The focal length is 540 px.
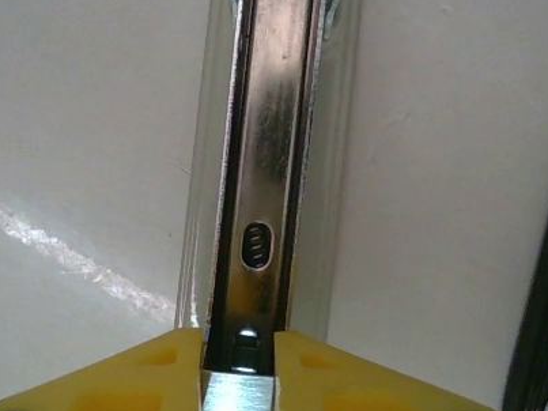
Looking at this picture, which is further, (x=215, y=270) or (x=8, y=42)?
(x=8, y=42)

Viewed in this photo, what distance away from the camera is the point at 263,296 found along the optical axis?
96 millimetres

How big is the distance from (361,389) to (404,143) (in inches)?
2.61

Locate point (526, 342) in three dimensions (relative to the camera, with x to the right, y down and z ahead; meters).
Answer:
(0.057, 0.031, 0.128)

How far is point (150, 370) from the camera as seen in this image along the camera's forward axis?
0.248ft

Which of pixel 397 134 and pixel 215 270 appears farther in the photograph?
pixel 397 134

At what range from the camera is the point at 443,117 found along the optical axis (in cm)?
12.2

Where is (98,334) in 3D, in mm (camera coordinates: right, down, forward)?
(-45, 33, 136)

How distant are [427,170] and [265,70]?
0.164ft

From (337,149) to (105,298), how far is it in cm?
6.9

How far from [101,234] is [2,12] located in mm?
60

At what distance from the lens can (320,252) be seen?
0.420 ft

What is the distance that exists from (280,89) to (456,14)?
0.051m

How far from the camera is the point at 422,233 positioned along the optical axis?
127 mm

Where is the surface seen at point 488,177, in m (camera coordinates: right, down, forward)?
(0.048, -0.006, 0.124)

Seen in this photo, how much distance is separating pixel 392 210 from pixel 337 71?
0.034 meters

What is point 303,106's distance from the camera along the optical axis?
0.311 feet

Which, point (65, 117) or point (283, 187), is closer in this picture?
point (283, 187)

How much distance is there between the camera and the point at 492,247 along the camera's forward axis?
12.7 cm

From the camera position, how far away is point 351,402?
0.073 m

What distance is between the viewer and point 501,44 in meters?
0.119
